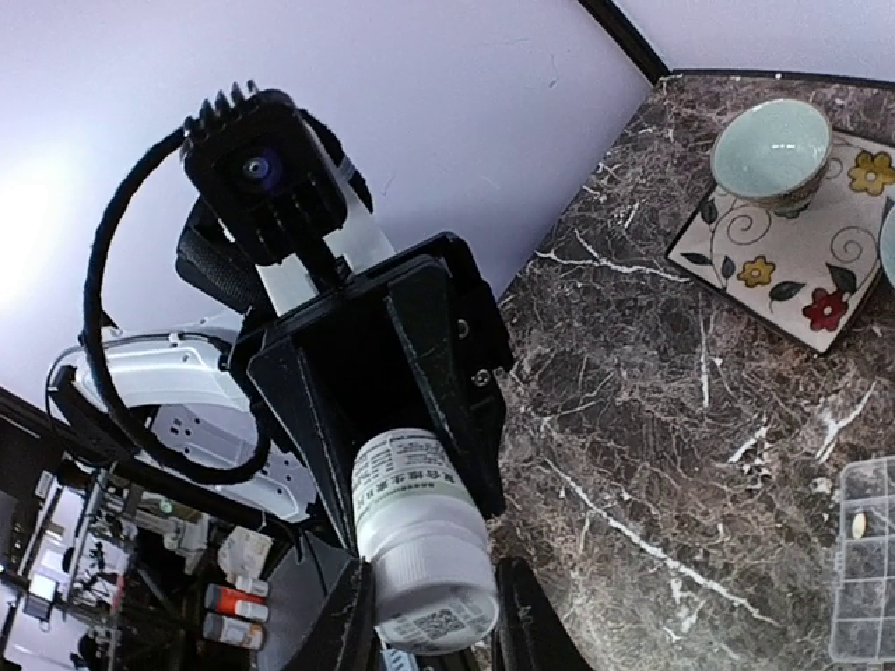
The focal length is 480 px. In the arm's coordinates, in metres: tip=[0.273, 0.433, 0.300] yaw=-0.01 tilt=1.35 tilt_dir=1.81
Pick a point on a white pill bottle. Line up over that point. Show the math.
White pill bottle: pixel (417, 517)
Where the gripper would land: (757, 622)
Offset right in the picture: about 0.007 m (measured parallel to the ground, though from here the point appears left of the landing spot)
Offset up in the picture: about 0.010 m
Picture right, in the arm's axes = (cos(yaw), sin(yaw)) = (cos(-0.01), sin(-0.01)) = (1.000, -0.010)
Picture up, in the arm's axes = (-sin(yaw), cos(yaw)) = (0.010, 1.000)
Move = offset right * picture right + offset up * picture up = 0.007 * (1.000, -0.010) + 0.010 * (0.010, 1.000) = (0.007, 0.010) m
New position = tip + move = (0.273, 0.433) + (0.007, 0.010) = (0.280, 0.443) m
Length of the move = sqrt(0.007^2 + 0.010^2) = 0.012 m
Lined up already (within 0.02 m)? 0.012 < 0.02, so yes
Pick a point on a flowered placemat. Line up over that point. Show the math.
Flowered placemat: pixel (803, 271)
Where the gripper would land: (757, 622)
Offset right in the picture: about 0.146 m
Offset up in the picture: about 0.228 m
Picture right, in the arm's axes = (cos(yaw), sin(yaw)) = (cos(-0.01), sin(-0.01)) = (1.000, -0.010)
Picture up, in the arm's axes = (-sin(yaw), cos(yaw)) = (0.010, 1.000)
Move = offset right * picture right + offset up * picture up = 0.146 * (1.000, -0.010) + 0.228 * (0.010, 1.000) = (0.148, 0.227) m
New position = tip + move = (0.273, 0.433) + (0.148, 0.227) = (0.421, 0.660) m
Length of the move = sqrt(0.148^2 + 0.227^2) = 0.271 m
Lined up already (within 0.02 m)? 0.271 >= 0.02, so no
